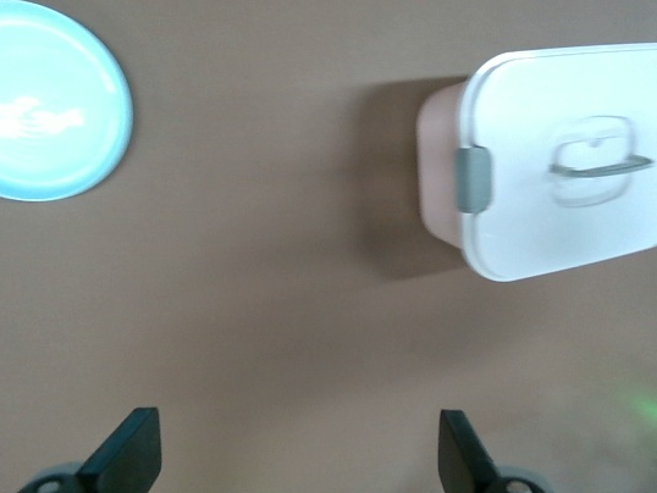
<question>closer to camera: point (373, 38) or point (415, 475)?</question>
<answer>Point (373, 38) is nearer.</answer>
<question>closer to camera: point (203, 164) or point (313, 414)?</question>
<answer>Point (203, 164) is nearer.</answer>
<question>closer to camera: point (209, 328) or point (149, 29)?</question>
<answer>Point (149, 29) is nearer.</answer>
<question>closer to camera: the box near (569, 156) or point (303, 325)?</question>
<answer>The box near (569, 156) is nearer.</answer>
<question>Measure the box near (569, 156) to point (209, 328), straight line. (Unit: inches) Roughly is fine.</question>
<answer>18 inches</answer>
